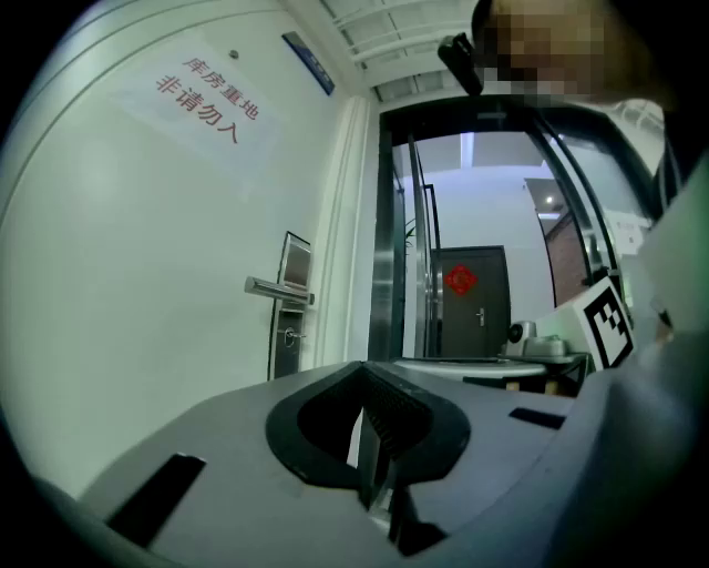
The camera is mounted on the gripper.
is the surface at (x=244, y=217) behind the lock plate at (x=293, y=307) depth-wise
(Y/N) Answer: N
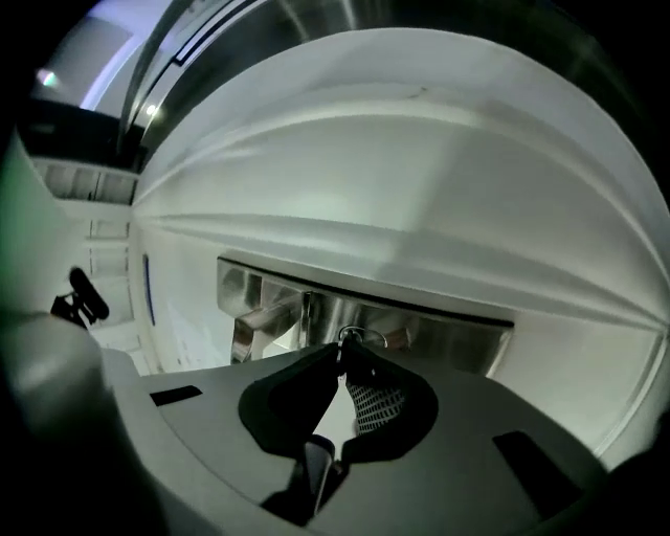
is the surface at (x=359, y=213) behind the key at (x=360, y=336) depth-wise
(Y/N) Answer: N
